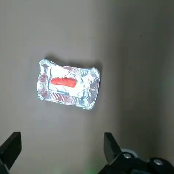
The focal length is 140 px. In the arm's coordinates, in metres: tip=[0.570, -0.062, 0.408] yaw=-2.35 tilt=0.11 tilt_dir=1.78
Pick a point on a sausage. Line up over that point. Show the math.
Sausage: at (64, 82)
Where the gripper would land: (76, 80)
Offset right in the picture ≈ -0.048 m
Offset up in the picture ≈ -0.008 m
Picture right, in the arm's axes = (cos(yaw), sin(yaw)) = (cos(-2.35), sin(-2.35)) = (-0.703, -0.711)
Picture up, in the arm's axes = (-sin(yaw), cos(yaw)) = (0.711, -0.703)
Move = offset right · picture right + offset up · picture up = -0.048 · (-0.703, -0.711) + (-0.008) · (0.711, -0.703) = (0.028, 0.040) m
Target = tip + move = (0.570, -0.062) + (0.028, 0.040) = (0.598, -0.022) m
Distance to move = √(0.028² + 0.040²) = 0.049 m
Lined up before moving (within 0.02 m)? 0.049 ≥ 0.02, so no
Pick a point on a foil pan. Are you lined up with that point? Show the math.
Foil pan: at (43, 89)
Where the gripper would land: (76, 80)
Offset right in the picture ≈ -0.123 m
Offset up in the picture ≈ -0.032 m
Picture right, in the arm's axes = (cos(yaw), sin(yaw)) = (cos(-2.35), sin(-2.35)) = (-0.703, -0.711)
Picture up, in the arm's axes = (-sin(yaw), cos(yaw)) = (0.711, -0.703)
Move = offset right · picture right + offset up · picture up = -0.123 · (-0.703, -0.711) + (-0.032) · (0.711, -0.703) = (0.064, 0.110) m
Target = tip + move = (0.570, -0.062) + (0.064, 0.110) = (0.634, 0.048) m
Distance to move = √(0.064² + 0.110²) = 0.127 m
Lined up (within 0.02 m)? 0.127 ≥ 0.02, so no
